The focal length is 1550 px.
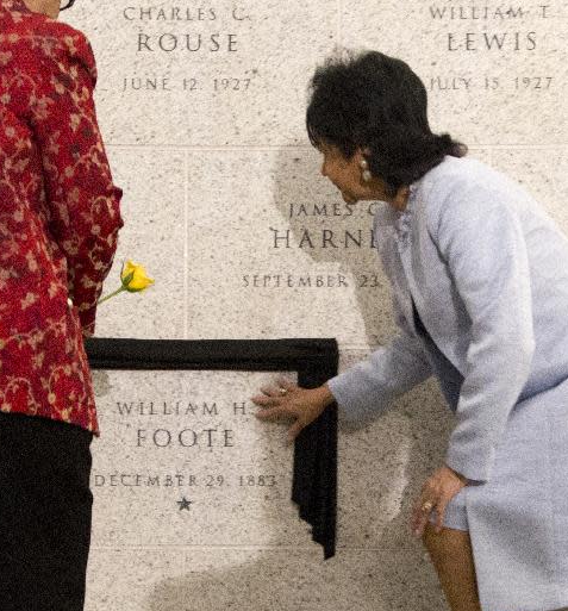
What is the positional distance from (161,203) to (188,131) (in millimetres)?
176

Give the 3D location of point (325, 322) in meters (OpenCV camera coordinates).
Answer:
(0.10, 0.04, 3.60)

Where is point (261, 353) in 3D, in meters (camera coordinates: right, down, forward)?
(-0.05, 0.11, 3.54)

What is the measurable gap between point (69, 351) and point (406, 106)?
1044mm

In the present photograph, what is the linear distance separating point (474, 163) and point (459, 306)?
0.98 feet

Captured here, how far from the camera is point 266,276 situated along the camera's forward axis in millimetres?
3595

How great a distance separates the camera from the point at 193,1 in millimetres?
3610

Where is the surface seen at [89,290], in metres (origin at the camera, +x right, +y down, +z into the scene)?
(-0.33, -0.03, 2.66)

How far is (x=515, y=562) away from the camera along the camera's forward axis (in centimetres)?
316

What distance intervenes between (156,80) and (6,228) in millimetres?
1232

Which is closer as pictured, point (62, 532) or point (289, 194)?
point (62, 532)

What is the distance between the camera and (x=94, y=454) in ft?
11.6

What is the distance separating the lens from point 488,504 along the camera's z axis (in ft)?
10.3

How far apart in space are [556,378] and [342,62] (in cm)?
79

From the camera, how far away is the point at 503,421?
3.07 m

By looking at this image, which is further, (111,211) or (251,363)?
(251,363)

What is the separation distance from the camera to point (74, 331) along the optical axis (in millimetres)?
2558

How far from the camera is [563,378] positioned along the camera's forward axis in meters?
3.19

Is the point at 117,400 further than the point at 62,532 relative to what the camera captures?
Yes

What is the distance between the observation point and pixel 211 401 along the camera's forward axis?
3568 millimetres

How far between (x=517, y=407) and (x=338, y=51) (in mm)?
851
